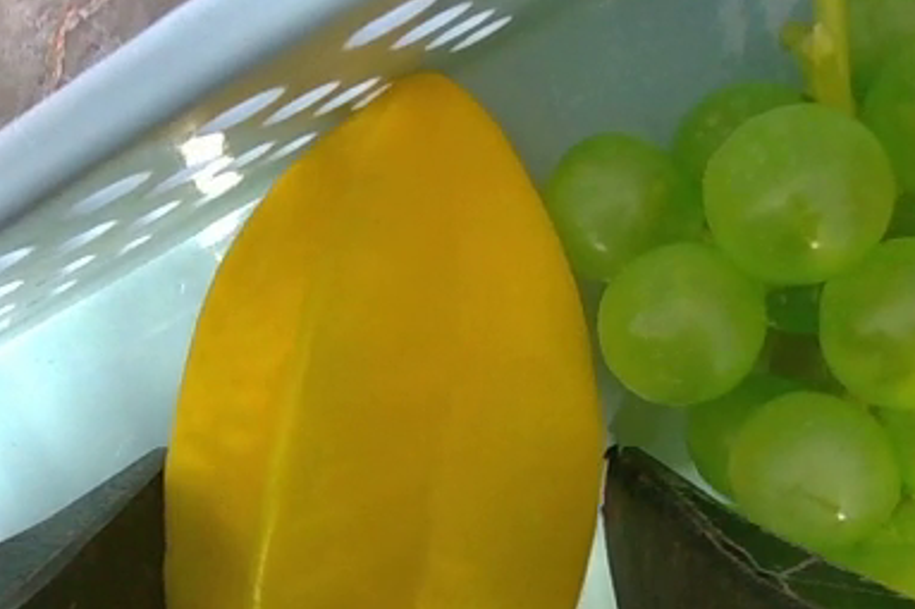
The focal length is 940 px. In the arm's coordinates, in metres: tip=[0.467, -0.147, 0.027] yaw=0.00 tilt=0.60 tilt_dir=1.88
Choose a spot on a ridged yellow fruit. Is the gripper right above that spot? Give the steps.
Ridged yellow fruit: at (381, 423)
Going straight down, the gripper lands at: (394, 459)
Offset right in the image ≈ 0.006 m
Offset up in the image ≈ 0.022 m
Image right, in the arm's axes = (cos(yaw), sin(yaw)) = (cos(0.00), sin(0.00)) = (1.000, 0.000)
Image up, in the arm's axes = (-sin(yaw), cos(yaw)) = (0.000, 1.000)
Move = offset right × image right + offset up × image up = 0.006 × (1.000, 0.000) + 0.022 × (0.000, 1.000) = (0.006, 0.022) m
New position = tip + move = (0.467, -0.147) + (0.006, 0.022) = (0.473, -0.125) m
Length of the move = √(0.006² + 0.022²) = 0.023 m
Lined up (within 0.02 m)? 0.023 ≥ 0.02, so no
